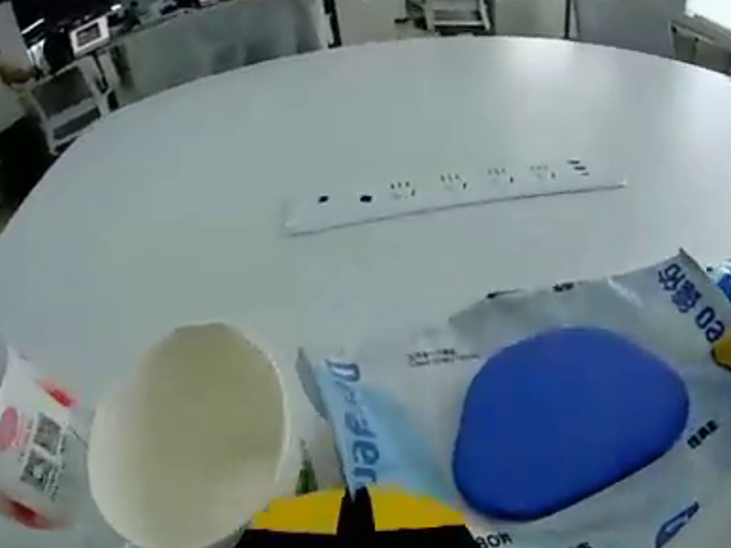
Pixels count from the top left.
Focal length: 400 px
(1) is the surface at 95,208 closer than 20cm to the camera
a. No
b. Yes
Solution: a
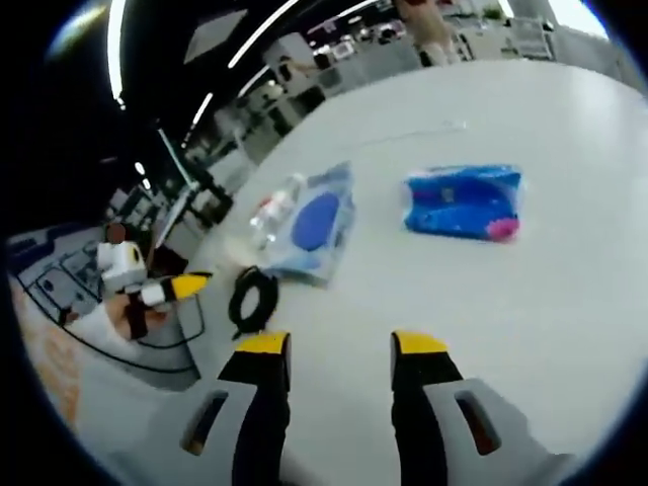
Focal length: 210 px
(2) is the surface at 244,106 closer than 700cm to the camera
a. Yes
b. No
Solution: a
